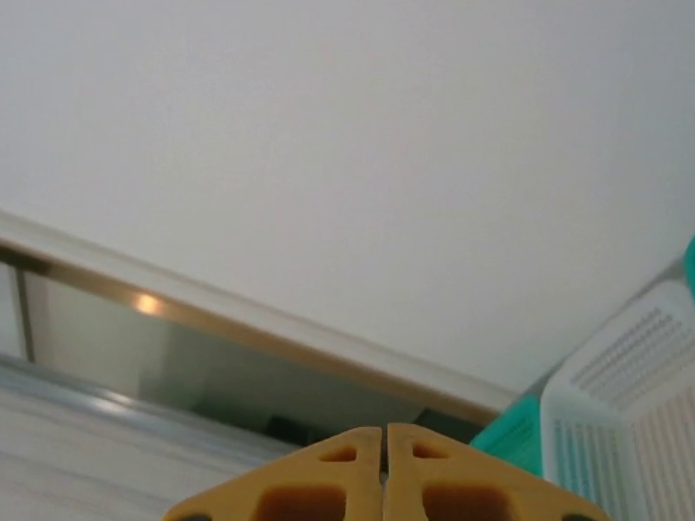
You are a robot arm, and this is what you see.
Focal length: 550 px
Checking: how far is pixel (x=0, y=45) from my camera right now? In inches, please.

approx. 25 in

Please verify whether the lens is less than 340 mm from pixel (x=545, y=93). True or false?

false

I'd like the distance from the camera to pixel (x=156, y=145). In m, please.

approx. 0.70 m

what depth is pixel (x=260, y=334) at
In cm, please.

approx. 92 cm

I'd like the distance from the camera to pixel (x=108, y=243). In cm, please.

approx. 85 cm

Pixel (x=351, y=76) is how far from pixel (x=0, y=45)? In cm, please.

approx. 40 cm

